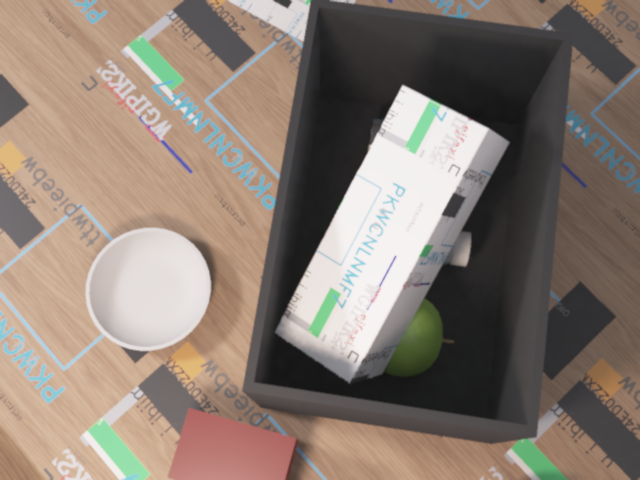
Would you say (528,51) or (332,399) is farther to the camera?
(528,51)

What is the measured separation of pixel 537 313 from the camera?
1.995 feet

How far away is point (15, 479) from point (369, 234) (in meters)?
1.144

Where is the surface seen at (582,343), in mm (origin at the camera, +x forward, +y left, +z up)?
(771, -231, -91)

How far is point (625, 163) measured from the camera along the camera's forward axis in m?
0.812

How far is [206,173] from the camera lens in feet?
2.669

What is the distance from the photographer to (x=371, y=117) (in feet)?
2.699

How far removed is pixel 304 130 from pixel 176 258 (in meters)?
0.177

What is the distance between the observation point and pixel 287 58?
0.842 m

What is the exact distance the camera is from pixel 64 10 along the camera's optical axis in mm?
857

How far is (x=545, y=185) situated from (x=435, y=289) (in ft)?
0.562

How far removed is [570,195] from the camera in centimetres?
80.5

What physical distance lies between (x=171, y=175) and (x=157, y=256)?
79 millimetres

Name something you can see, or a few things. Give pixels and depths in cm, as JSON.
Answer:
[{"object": "bowl", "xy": [148, 289], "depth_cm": 78.2}]

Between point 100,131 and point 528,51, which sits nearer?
point 528,51

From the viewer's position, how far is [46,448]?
2.468 ft

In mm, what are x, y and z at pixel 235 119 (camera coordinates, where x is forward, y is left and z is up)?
(827, 80, 113)

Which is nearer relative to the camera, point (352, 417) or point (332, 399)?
point (332, 399)
